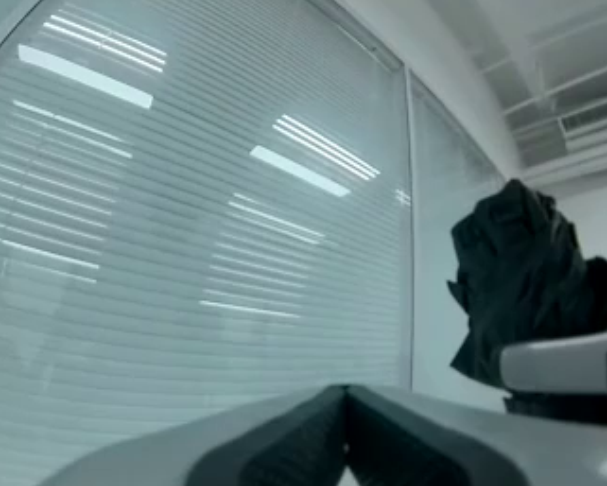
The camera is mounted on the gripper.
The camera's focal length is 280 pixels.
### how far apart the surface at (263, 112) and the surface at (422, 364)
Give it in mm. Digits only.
1033

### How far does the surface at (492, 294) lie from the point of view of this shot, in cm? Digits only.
19.3

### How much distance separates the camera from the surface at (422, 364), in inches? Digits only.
38.8

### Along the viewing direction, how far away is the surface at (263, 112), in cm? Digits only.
76.4

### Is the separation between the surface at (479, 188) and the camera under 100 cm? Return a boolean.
False

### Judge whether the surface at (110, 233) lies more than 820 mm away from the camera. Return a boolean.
False

